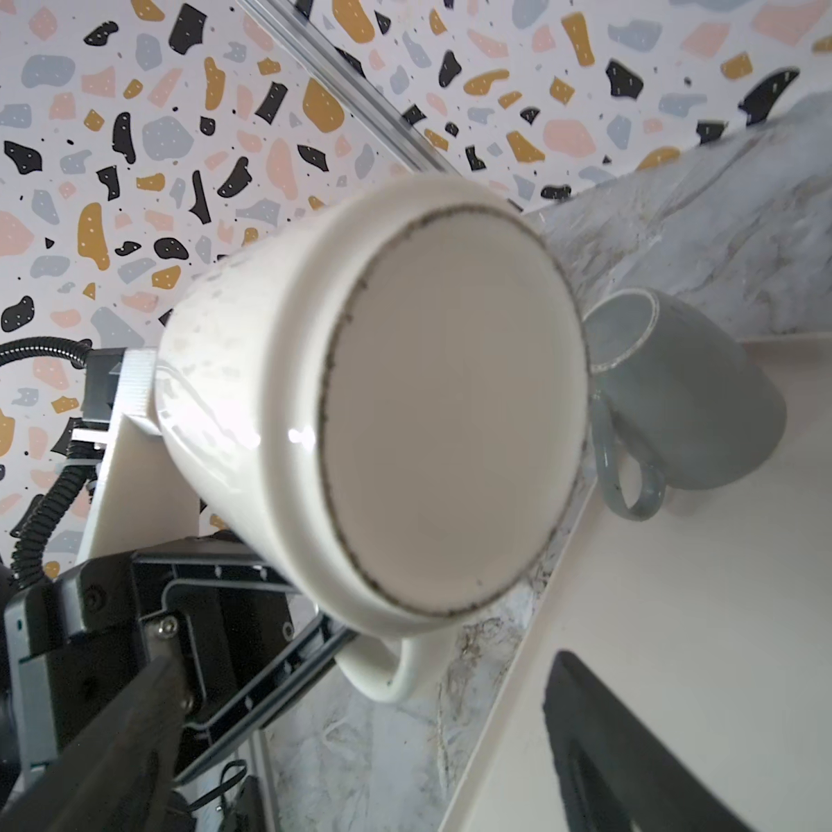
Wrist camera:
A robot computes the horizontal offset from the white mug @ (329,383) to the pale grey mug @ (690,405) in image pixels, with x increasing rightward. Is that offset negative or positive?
Positive.
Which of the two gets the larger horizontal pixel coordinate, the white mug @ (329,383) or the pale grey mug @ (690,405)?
The pale grey mug.
